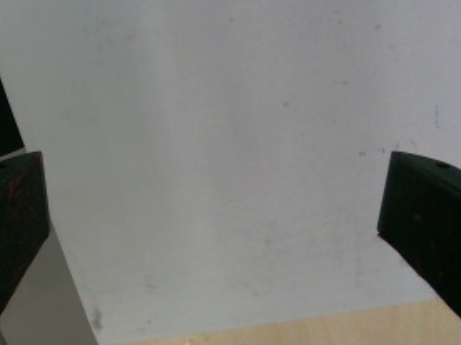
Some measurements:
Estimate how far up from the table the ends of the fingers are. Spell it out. Six inches
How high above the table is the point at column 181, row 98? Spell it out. Zero inches
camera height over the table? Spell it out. Ten inches
